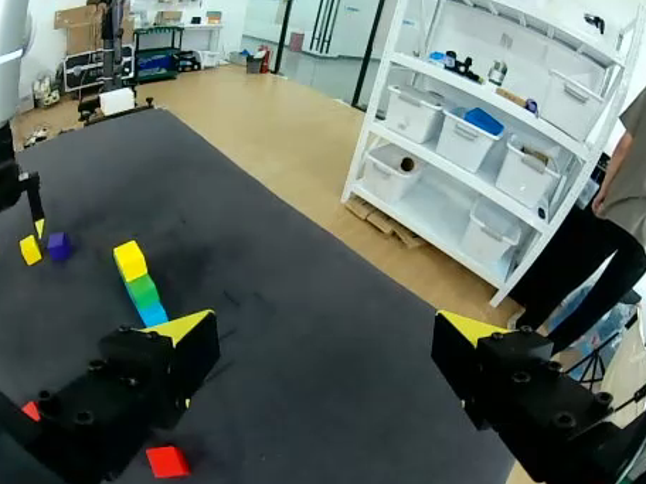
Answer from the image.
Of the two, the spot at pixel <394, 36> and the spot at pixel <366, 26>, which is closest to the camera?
spot at pixel <394, 36>

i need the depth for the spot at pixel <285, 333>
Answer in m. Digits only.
0.37

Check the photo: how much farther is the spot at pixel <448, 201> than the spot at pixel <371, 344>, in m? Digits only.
1.45

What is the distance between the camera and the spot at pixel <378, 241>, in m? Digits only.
1.68

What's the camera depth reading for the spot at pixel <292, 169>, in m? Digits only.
2.06

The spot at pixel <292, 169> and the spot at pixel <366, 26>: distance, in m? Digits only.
2.12

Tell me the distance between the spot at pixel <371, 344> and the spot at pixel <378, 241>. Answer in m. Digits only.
1.33

